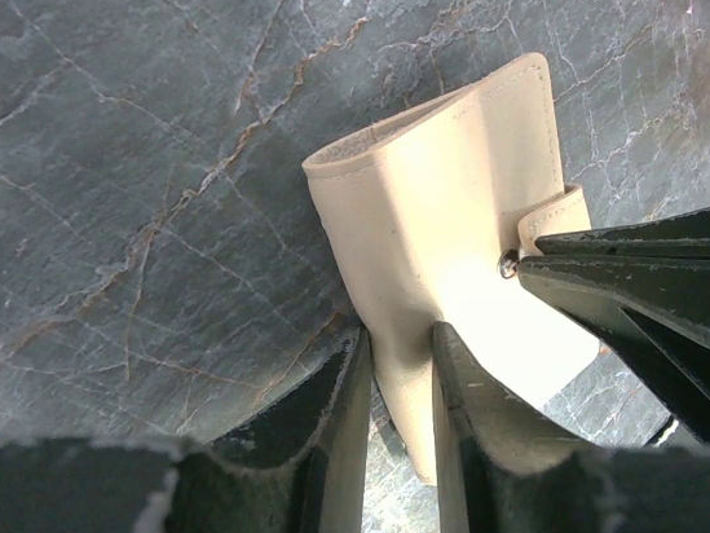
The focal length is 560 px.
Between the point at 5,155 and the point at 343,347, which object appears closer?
the point at 5,155

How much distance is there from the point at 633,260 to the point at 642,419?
188 mm

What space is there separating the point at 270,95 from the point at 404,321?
0.062 metres

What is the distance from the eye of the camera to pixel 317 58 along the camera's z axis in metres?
0.127

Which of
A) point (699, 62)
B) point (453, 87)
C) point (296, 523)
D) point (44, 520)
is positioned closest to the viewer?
point (44, 520)

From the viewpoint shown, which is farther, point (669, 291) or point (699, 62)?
point (699, 62)

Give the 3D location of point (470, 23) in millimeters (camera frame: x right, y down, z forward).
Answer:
(31, -65, 146)

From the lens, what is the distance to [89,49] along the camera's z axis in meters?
0.104

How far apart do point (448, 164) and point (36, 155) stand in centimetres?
8.2

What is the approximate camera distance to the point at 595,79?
179mm

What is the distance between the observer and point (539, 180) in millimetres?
150

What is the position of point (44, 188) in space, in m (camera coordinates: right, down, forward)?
(-0.056, -0.014, 0.106)

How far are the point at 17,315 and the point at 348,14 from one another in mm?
92

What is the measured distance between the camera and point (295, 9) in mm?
121

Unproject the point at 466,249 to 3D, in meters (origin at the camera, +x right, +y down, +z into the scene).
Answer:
(0.029, -0.004, 0.141)

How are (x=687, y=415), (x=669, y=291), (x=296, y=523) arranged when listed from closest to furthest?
1. (x=296, y=523)
2. (x=669, y=291)
3. (x=687, y=415)

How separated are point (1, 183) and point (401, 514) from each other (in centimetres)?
14.6

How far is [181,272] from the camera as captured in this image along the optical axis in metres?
0.123

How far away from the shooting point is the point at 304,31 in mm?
123

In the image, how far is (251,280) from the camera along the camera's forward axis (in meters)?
0.132

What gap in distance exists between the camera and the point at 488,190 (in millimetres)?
139

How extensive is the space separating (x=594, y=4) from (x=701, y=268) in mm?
114

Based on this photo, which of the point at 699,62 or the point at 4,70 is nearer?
the point at 4,70
